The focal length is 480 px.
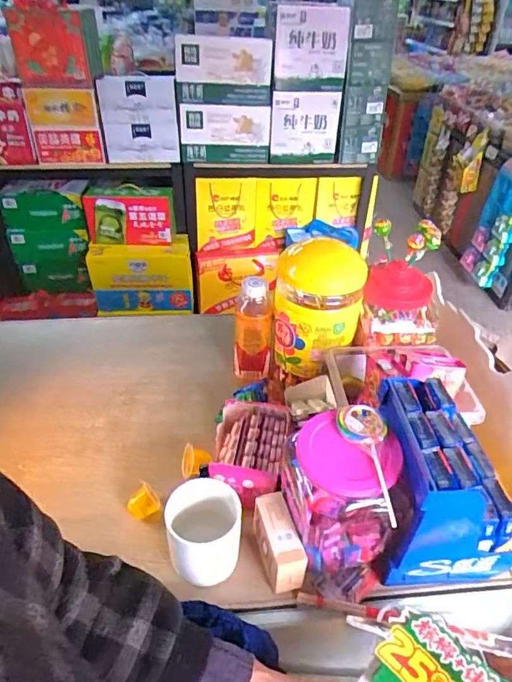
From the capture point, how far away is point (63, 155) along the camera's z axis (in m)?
1.868

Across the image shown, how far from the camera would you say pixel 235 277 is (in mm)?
2165

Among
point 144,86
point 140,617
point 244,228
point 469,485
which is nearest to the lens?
point 140,617

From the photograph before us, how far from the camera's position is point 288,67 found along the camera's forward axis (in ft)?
6.109

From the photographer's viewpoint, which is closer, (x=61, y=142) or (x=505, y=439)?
(x=505, y=439)

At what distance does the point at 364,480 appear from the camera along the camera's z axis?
516 millimetres

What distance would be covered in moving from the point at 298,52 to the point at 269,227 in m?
0.697

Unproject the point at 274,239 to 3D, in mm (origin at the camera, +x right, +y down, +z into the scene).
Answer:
(82, -465, 2212)

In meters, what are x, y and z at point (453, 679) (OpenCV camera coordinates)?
(0.173, 0.296, 0.422)

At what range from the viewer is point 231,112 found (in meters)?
1.822

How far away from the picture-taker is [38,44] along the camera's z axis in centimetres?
159.2

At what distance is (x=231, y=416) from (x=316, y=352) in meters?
0.169

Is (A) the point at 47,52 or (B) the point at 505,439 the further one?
(A) the point at 47,52

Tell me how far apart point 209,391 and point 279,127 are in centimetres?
140.8

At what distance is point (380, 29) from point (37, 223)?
1504 millimetres

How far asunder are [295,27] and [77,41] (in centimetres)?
76.1

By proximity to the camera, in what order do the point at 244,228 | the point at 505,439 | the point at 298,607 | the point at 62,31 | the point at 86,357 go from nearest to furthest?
the point at 298,607 → the point at 505,439 → the point at 86,357 → the point at 62,31 → the point at 244,228

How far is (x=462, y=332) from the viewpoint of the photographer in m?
0.810

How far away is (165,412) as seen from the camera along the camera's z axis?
2.618 feet

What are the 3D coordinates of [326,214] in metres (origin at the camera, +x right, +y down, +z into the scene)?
(0.323, -0.580, 2.210)

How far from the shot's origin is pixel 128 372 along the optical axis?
34.80 inches

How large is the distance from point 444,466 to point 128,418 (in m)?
0.496

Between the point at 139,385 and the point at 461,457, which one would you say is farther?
the point at 139,385
